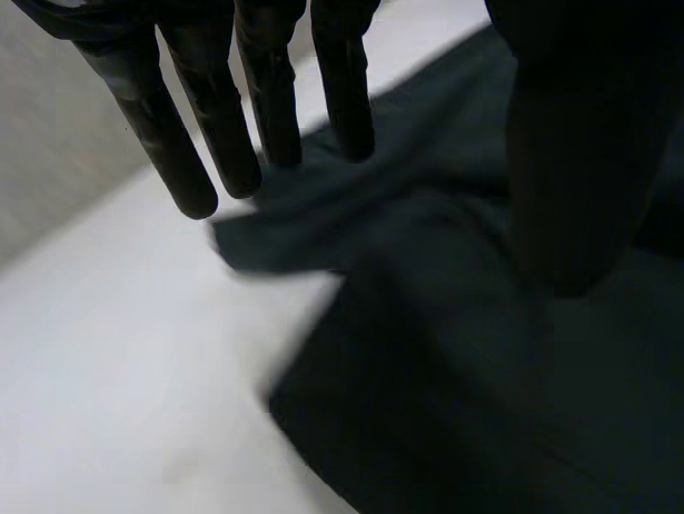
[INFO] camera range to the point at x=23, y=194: 0.62 m
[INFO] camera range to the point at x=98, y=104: 0.63 m
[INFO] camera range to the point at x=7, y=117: 0.58 m
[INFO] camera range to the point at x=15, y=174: 0.61 m
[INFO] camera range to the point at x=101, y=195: 0.68 m
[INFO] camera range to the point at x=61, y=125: 0.61 m
